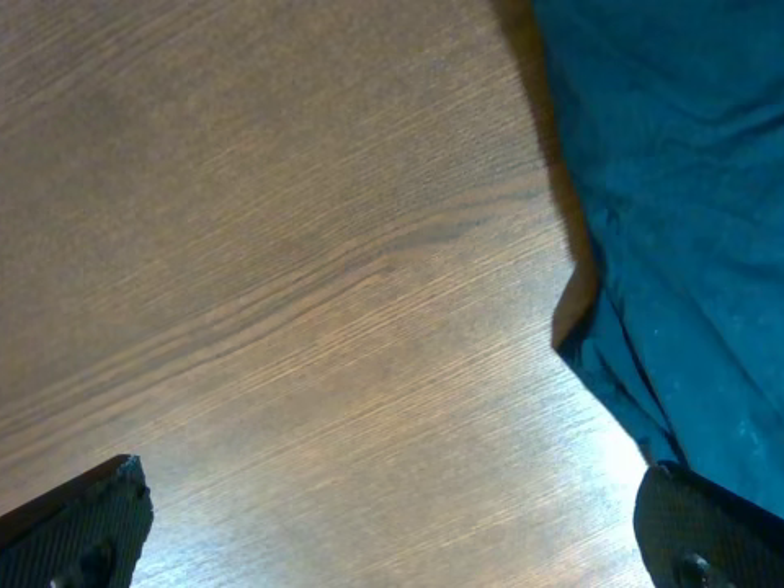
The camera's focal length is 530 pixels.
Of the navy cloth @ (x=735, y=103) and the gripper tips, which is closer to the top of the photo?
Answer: the navy cloth @ (x=735, y=103)
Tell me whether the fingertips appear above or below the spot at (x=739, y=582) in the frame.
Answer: above
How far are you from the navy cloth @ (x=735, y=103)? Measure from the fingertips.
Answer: 27.4 centimeters
